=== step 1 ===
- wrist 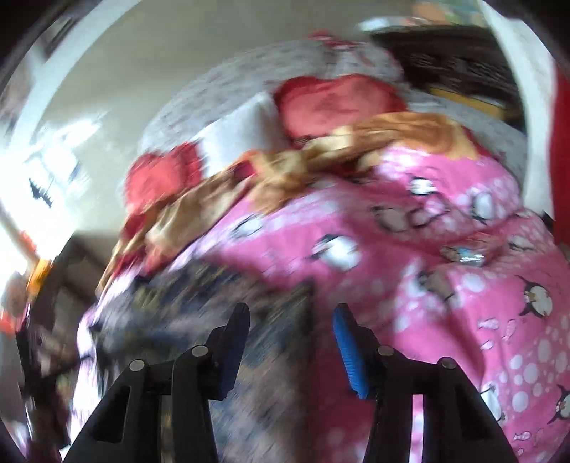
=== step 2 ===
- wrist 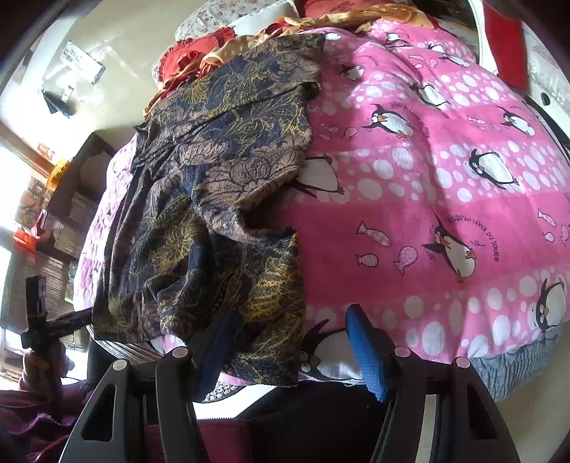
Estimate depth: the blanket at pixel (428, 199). roughly 14.5 cm
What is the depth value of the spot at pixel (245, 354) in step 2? roughly 11.1 cm
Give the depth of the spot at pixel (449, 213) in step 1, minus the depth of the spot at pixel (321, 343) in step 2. 11.1 cm
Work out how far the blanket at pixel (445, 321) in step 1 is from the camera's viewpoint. roughly 13.4 cm
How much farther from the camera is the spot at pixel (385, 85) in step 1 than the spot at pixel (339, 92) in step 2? 30.3 cm
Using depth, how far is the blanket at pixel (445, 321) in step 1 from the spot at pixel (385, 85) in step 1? roughly 75.5 cm
